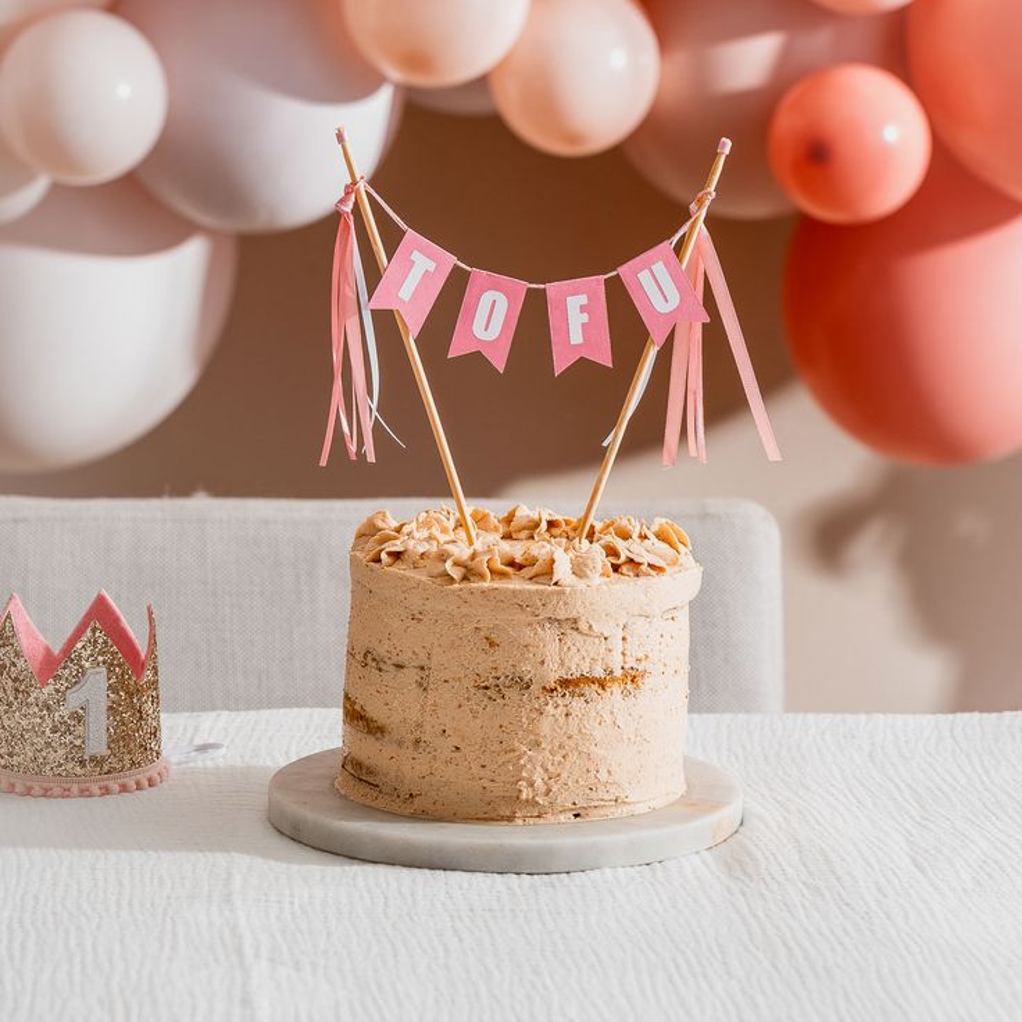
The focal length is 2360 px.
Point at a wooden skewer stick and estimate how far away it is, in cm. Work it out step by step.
Position in the image: (408, 345)
Opposite edges: (338, 128), (475, 540)
Apparent size = sqrt((475 - 338)**2 + (540 - 128)**2) = 434 px
Physical size ~ 20.0 cm
Distance = focal length * physical size / apparent size = 2360 * 20.0 / 434 = 108.8 cm
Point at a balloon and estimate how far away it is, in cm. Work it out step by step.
Position in the image: (850, 143)
Opposite edges: (771, 161), (928, 125)
Apparent size = sqrt((928 - 771)**2 + (161 - 125)**2) = 161 px
Physical size ~ 10.6 cm
Distance = focal length * physical size / apparent size = 2360 * 10.6 / 161 = 155.4 cm
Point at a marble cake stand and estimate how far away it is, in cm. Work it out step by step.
Position in the image: (499, 840)
Opposite edges: (270, 819), (732, 832)
Apparent size = sqrt((732 - 270)**2 + (832 - 819)**2) = 462 px
Physical size ~ 20.1 cm
Distance = focal length * physical size / apparent size = 2360 * 20.1 / 462 = 102.7 cm
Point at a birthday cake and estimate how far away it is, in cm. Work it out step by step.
Position in the image: (517, 667)
Opposite edges: (345, 686), (686, 650)
Apparent size = sqrt((686 - 345)**2 + (686 - 650)**2) = 343 px
Physical size ~ 15.2 cm
Distance = focal length * physical size / apparent size = 2360 * 15.2 / 343 = 104.6 cm
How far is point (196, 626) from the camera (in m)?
1.595
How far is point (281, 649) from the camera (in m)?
1.599
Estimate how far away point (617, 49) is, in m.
1.518
